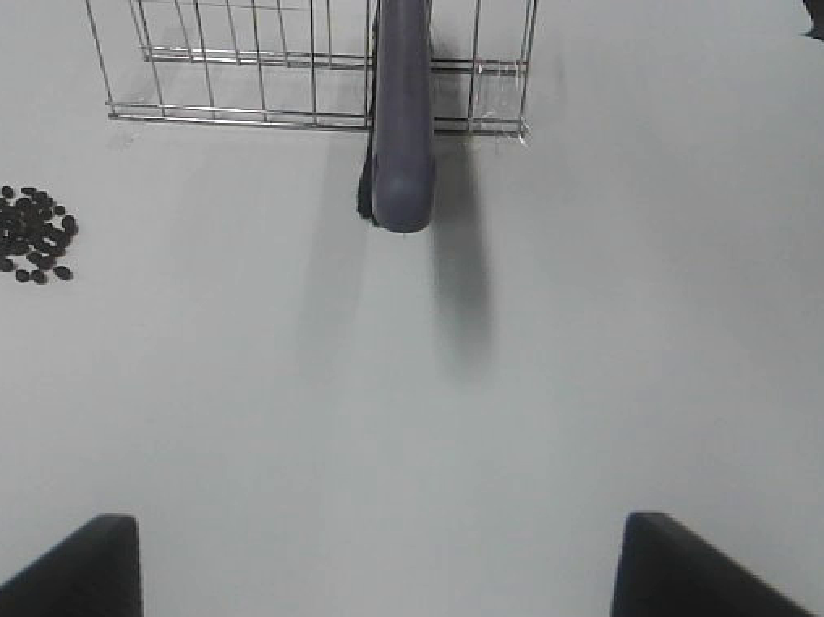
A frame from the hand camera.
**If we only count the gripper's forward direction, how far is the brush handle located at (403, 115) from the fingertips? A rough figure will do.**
Roughly 0.27 m ahead of the tips.

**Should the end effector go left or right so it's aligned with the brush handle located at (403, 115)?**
Hmm, right.

